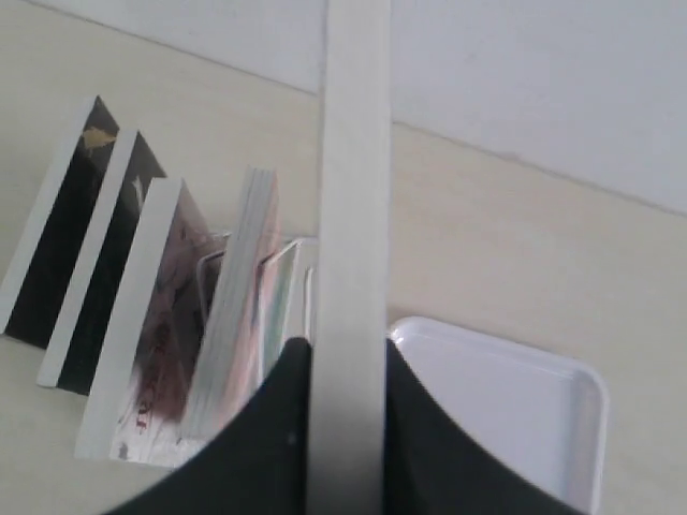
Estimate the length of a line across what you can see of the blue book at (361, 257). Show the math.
Actual span ~ 1.2 cm
Endpoints: (319, 256), (389, 258)
Apparent span = sqrt((389 - 319)**2 + (258 - 256)**2) = 70 px
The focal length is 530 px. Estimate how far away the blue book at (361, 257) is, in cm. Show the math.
Distance from the camera = focal length * actual span / apparent span = 530 * 1.2 / 70 = 9.1 cm
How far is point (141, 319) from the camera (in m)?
0.26
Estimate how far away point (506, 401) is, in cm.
44.1
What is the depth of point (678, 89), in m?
0.40
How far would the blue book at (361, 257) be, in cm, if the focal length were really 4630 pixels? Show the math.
Distance from the camera = focal length * actual span / apparent span = 4630 * 1.2 / 70 = 79.4 cm
